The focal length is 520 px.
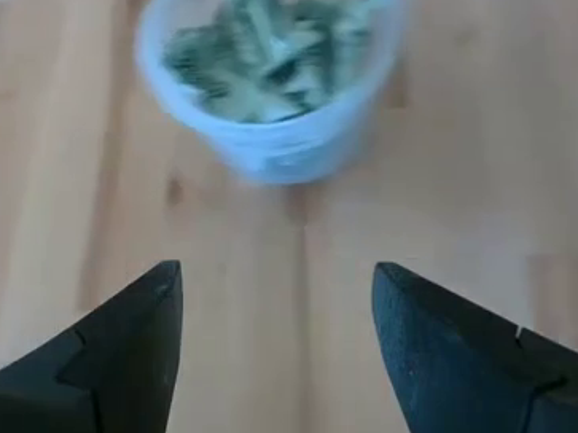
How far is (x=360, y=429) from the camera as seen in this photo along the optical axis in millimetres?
230

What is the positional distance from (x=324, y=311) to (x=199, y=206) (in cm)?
8.4

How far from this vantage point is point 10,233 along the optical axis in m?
0.280

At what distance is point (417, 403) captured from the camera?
90mm

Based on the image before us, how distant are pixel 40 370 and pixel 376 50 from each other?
17.4 centimetres

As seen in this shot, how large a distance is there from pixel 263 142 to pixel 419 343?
11.8cm

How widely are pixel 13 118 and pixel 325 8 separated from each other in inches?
8.36

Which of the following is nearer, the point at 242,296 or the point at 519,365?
the point at 519,365

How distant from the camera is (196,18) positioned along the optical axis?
0.228m

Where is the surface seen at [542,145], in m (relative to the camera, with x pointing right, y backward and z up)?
(0.122, -0.263, 0.035)

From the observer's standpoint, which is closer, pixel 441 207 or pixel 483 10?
pixel 441 207

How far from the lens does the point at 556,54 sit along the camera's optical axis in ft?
0.914

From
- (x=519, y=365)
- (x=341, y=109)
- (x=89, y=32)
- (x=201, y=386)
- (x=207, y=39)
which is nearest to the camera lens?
(x=519, y=365)

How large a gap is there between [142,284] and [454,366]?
0.173ft

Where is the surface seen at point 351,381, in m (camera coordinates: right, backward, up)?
(0.027, -0.237, -0.073)

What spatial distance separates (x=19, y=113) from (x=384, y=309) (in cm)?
28.9

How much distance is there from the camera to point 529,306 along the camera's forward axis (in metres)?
0.240

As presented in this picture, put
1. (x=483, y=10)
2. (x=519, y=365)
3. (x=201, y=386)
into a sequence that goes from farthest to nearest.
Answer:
1. (x=483, y=10)
2. (x=201, y=386)
3. (x=519, y=365)

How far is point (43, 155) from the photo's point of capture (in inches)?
11.59

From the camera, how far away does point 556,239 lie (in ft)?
0.814

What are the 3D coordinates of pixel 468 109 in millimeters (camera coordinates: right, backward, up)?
(91, -274, 56)

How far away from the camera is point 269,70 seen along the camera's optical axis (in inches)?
8.13

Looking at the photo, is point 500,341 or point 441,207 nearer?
point 500,341
